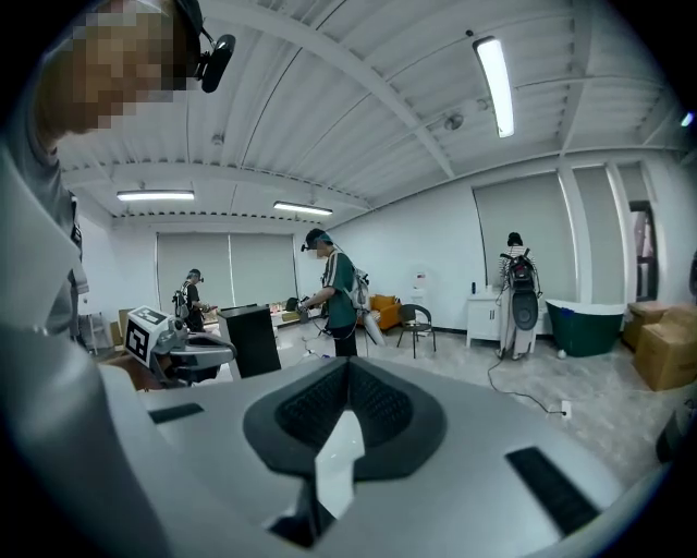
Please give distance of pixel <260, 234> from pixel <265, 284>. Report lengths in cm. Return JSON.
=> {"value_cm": 131.3}
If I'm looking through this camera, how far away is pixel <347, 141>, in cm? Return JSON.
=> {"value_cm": 164.3}
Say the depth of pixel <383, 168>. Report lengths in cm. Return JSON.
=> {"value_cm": 227.7}
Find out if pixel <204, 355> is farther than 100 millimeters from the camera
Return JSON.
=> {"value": true}
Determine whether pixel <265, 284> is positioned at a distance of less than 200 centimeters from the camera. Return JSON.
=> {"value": false}
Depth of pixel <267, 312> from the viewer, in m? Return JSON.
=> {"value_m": 1.205}
